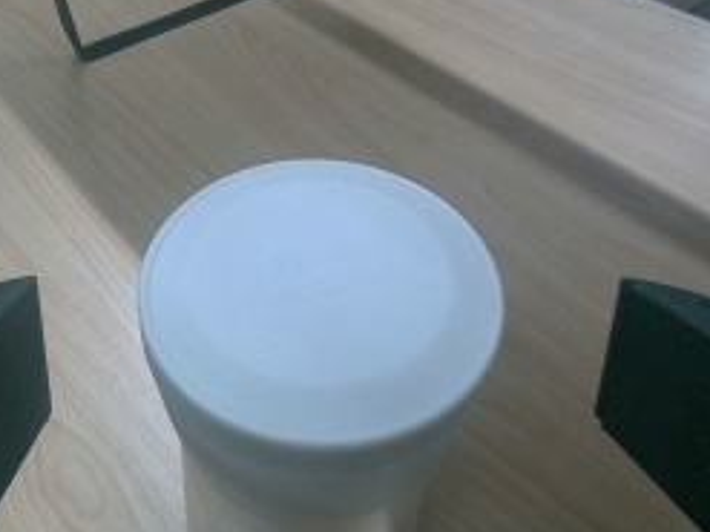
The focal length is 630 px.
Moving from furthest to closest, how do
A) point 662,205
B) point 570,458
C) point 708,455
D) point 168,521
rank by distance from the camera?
point 662,205 → point 570,458 → point 168,521 → point 708,455

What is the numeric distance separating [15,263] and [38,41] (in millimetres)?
290

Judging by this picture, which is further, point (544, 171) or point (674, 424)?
point (544, 171)

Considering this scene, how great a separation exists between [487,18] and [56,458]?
1.802ft

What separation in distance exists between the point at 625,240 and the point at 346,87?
247mm

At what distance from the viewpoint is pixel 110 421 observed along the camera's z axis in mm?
310

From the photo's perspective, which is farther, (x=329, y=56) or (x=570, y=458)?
(x=329, y=56)

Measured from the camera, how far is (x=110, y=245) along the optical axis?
1.281 ft

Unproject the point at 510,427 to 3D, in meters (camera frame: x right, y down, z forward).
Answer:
(0.077, 0.082, 0.333)

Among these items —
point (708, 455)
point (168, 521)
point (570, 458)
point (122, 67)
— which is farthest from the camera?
point (122, 67)

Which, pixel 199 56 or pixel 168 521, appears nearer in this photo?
pixel 168 521

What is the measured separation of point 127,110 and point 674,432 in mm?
483

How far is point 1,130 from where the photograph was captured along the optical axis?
1.511ft

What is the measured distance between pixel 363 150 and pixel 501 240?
125 mm

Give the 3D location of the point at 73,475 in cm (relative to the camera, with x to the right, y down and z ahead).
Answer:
(-13.7, 10.2, 28.8)

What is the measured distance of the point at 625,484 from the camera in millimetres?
318

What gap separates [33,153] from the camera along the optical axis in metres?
0.447

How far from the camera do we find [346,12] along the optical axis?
622 mm

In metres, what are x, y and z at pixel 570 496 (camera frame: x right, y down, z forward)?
(0.100, 0.108, 0.311)

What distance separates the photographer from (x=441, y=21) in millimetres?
619

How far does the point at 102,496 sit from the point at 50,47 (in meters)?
0.445

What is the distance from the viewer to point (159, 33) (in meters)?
0.573

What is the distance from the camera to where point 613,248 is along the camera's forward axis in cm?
42.7
